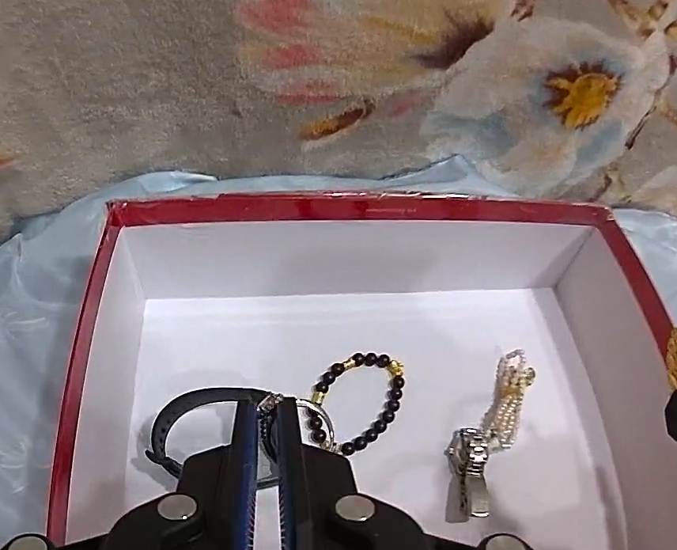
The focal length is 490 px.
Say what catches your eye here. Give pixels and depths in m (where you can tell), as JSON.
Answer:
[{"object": "red box", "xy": [346, 203], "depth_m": 0.276}, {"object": "black band", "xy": [179, 413]}, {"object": "dark bead bracelet", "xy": [377, 397]}, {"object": "silver watch", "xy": [468, 460], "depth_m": 0.263}]

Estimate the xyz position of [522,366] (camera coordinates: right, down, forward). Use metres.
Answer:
(0.129, 0.062, 0.319)

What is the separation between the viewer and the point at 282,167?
0.364m

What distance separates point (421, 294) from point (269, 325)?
0.111m

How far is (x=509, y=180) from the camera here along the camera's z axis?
0.407 metres

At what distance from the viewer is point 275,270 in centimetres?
31.0

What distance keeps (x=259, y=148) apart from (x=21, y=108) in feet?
0.573

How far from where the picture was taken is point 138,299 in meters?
0.298

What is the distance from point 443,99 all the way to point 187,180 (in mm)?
202

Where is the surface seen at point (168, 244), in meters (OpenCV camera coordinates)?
(-0.101, -0.018, 0.279)

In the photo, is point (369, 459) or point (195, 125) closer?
point (369, 459)

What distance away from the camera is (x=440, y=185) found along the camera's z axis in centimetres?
38.1

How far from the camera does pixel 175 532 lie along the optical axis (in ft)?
0.208

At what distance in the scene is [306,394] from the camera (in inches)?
11.34

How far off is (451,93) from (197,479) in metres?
0.318

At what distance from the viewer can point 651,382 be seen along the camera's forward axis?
0.847ft

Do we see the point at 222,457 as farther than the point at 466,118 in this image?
No
